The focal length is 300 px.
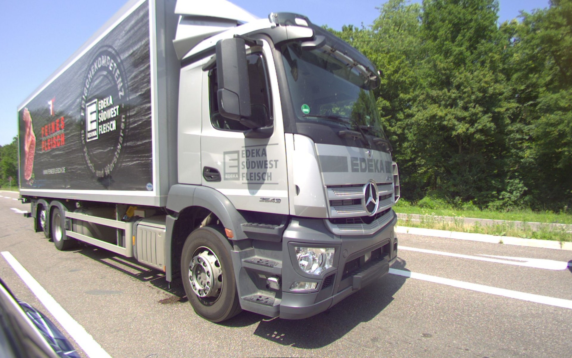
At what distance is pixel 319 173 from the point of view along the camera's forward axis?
2.44 metres

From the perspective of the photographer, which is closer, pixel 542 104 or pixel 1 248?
pixel 1 248

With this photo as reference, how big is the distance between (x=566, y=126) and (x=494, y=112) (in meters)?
6.33

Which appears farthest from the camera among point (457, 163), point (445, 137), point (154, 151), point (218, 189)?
point (445, 137)

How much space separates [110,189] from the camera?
4.27m

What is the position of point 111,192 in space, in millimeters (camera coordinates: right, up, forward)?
(-2603, -213, 4541)

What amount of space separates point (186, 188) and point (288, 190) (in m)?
1.28

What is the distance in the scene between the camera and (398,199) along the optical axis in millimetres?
3815

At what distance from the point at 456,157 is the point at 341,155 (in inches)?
827

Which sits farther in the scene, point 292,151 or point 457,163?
point 457,163

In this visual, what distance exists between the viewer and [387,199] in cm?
352

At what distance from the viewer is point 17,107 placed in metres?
8.92

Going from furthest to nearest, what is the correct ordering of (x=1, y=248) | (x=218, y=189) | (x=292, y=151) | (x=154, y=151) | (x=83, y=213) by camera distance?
(x=1, y=248) → (x=83, y=213) → (x=154, y=151) → (x=218, y=189) → (x=292, y=151)

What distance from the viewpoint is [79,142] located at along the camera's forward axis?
5.12 meters

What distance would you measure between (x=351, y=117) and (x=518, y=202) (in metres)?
23.3

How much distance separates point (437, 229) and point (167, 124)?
23.3 ft

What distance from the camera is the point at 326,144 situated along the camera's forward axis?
8.52 ft

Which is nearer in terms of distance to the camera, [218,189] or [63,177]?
[218,189]

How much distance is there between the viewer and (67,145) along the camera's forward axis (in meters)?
5.71

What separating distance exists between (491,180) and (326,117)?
22691 millimetres

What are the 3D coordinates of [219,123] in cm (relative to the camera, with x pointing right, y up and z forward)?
(-66, 57, 319)

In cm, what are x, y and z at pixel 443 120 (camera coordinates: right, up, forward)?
(1030, 357, 1895)

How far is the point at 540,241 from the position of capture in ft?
20.4
